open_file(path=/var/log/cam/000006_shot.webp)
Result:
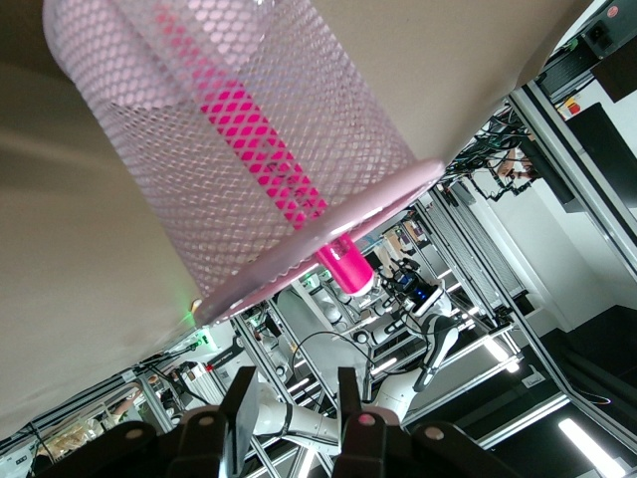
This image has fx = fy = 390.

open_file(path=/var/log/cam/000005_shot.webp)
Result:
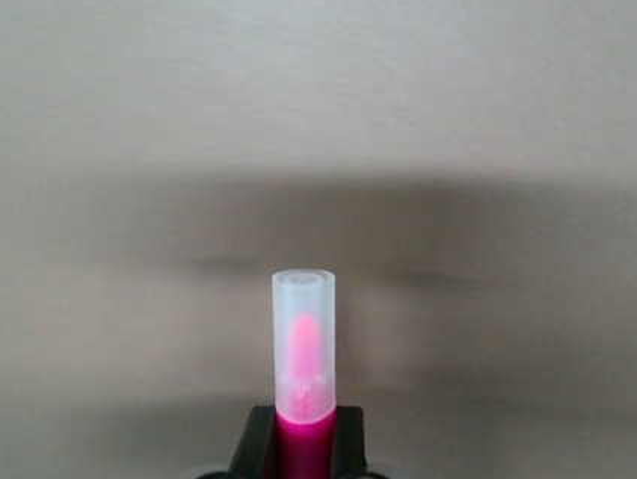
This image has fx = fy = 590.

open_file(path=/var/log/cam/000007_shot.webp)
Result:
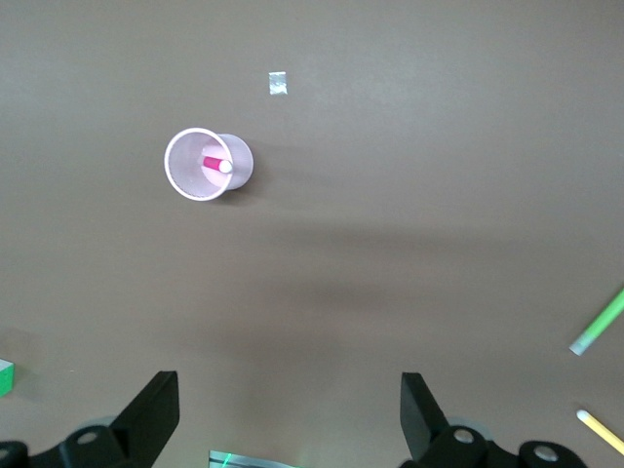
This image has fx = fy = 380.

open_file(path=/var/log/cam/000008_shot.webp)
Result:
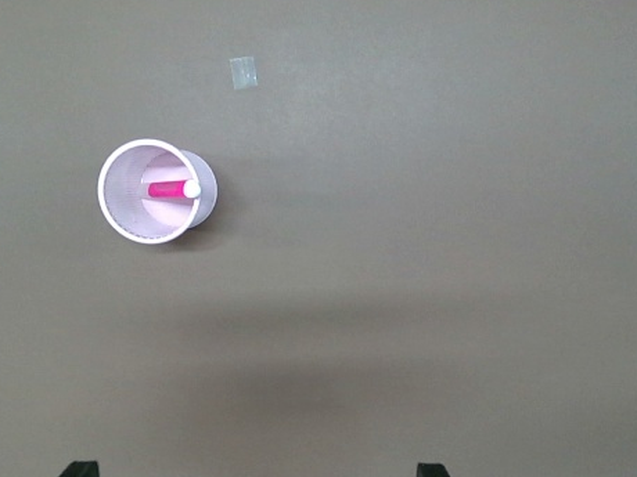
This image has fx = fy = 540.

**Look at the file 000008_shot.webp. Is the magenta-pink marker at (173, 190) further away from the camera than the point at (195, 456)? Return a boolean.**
False

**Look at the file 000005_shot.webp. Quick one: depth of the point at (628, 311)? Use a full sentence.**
The camera is separated from the point at (628, 311) by 17.1 centimeters.

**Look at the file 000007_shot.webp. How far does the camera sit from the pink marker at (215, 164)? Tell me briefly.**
The depth of the pink marker at (215, 164) is 54.7 centimeters.

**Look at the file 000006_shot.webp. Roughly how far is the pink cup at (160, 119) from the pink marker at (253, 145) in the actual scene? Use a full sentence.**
distance from the pink cup at (160, 119) to the pink marker at (253, 145) is roughly 2.5 centimeters

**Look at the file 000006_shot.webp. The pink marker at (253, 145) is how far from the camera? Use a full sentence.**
Measured from the camera, the pink marker at (253, 145) is 9.7 centimeters away.

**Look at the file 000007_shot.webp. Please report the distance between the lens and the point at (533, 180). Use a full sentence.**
The point at (533, 180) lies at roughly 51.4 centimeters from the camera.

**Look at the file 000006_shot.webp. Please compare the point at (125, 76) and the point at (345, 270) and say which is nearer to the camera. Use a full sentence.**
In the depth comparison of the point at (125, 76) and the point at (345, 270), the closer one is the point at (125, 76).

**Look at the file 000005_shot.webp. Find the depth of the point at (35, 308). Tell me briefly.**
The point at (35, 308) sits 18.2 centimeters from the camera.

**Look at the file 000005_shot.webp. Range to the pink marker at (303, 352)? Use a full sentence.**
By my estimate, the pink marker at (303, 352) is 14.4 centimeters from the camera.

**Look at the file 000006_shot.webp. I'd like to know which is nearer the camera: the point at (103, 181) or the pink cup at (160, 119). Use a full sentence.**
Of the pink cup at (160, 119) and the point at (103, 181), the one nearer the lens is the pink cup at (160, 119).

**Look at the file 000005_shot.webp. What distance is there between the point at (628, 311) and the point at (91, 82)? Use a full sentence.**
A straight line from the point at (628, 311) to the point at (91, 82) would be 16.9 centimeters long.

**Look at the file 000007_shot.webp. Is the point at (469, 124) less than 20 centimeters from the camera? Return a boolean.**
False

